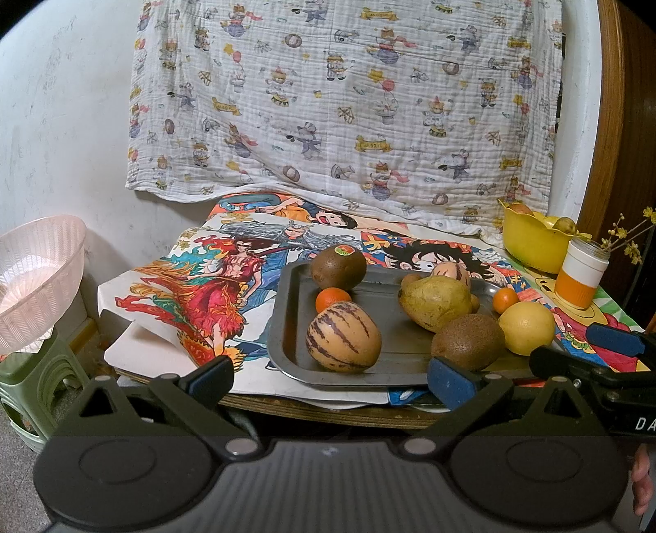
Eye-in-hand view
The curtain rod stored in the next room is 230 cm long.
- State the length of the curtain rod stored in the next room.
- The curtain rod is 230 cm long.
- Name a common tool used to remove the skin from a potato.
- A vegetable peeler
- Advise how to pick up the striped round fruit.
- Grip it gently around its sides
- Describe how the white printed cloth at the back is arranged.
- It is hanging spread out against the wall.
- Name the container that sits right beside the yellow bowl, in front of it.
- A white and orange cup
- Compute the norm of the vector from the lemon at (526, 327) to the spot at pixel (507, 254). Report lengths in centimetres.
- 38.7cm.
